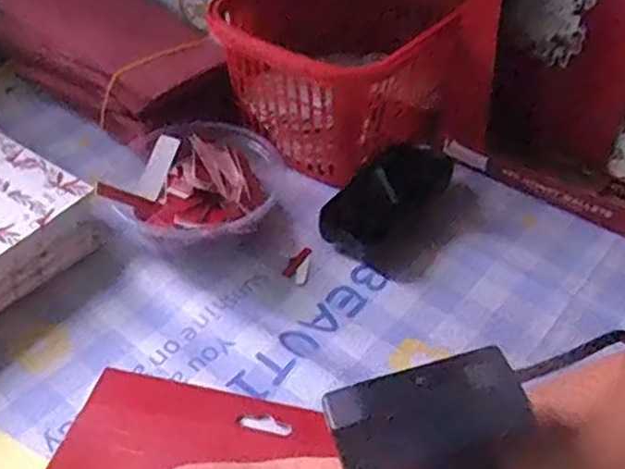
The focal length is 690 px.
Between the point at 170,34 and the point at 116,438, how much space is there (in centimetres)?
32.5

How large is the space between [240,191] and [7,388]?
17.9 cm

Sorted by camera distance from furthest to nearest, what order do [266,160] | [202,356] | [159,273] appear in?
[266,160], [159,273], [202,356]

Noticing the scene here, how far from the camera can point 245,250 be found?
18.39 inches

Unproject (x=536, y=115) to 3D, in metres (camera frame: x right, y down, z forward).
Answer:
(0.163, -0.087, 0.508)

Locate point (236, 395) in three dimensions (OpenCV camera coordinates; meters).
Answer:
(-0.042, 0.088, 0.381)

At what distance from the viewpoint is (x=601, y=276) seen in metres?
0.45

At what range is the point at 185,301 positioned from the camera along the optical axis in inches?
16.89

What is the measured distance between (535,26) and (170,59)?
10.15 inches

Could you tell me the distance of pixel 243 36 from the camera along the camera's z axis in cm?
44.8

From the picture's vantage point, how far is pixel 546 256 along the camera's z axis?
470 mm

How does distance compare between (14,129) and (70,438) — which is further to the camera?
(14,129)

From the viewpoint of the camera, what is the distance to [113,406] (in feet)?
1.23

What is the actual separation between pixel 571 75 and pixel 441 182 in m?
0.11

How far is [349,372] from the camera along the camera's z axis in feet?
1.29

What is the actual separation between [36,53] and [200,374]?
0.975 ft

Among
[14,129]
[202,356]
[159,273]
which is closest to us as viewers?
[202,356]

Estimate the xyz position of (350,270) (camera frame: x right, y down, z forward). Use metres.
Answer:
(0.025, 0.023, 0.452)

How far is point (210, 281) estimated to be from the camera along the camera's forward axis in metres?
0.44

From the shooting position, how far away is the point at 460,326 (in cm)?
42.2

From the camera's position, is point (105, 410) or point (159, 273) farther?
point (159, 273)

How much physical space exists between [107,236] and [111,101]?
106 millimetres

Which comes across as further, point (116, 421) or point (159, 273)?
point (159, 273)
